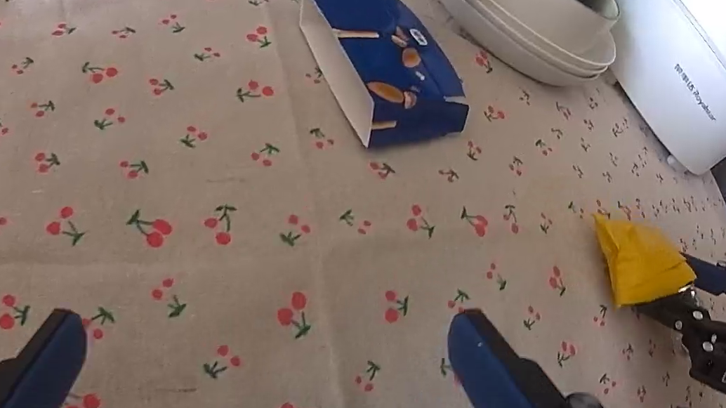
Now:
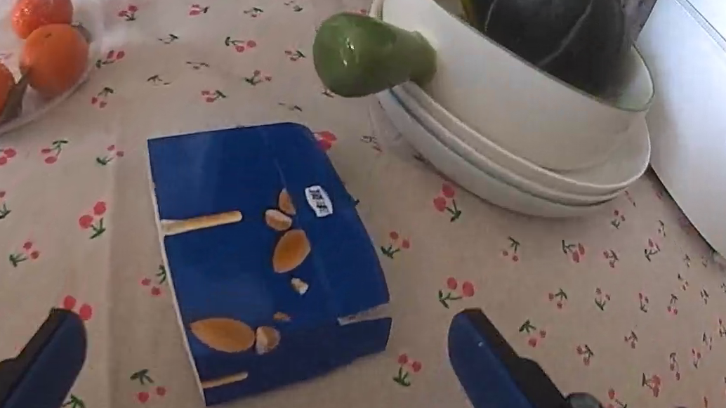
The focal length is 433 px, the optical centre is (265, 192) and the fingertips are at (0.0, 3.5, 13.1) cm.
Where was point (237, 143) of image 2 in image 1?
out of view
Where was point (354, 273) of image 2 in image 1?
[446, 77]
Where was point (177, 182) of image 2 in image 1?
[336, 11]
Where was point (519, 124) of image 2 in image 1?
[536, 13]
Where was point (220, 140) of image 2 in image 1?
out of view
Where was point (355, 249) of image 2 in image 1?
[443, 65]
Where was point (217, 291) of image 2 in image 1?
[377, 69]
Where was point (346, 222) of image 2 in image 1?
[435, 51]
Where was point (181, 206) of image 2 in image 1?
[342, 23]
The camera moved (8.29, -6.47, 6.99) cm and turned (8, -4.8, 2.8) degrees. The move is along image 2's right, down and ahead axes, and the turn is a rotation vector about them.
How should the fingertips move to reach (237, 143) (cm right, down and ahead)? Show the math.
Same point in image 1: out of view, so can't triangulate
Estimated depth ≈ 16.9 cm
Right of the camera = (x − centre x) × depth / focal length = (237 − 265) × 16.9 / 433 = -1.1 cm
Down from the camera = (y − centre y) × depth / focal length = (143 − 192) × 16.9 / 433 = -1.9 cm
From the fingertips = (right, down, depth) − fingertips = (-1.1, -1.9, 16.9) − (0.0, 3.5, 13.1) = (-1.1, -5.4, 3.8) cm
Between the fingers? no
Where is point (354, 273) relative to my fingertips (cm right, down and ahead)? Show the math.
Same point in image 1: (446, 77)
Lens distortion: too large to triangulate
Estimated depth ≈ 14.1 cm
Right of the camera = (x − centre x) × depth / focal length = (354 − 265) × 14.1 / 433 = 2.9 cm
Down from the camera = (y − centre y) × depth / focal length = (273 − 192) × 14.1 / 433 = 2.6 cm
From the fingertips = (right, down, depth) − fingertips = (2.9, 2.6, 14.1) − (0.0, 3.5, 13.1) = (2.9, -0.9, 1.0) cm
Between the fingers? maybe
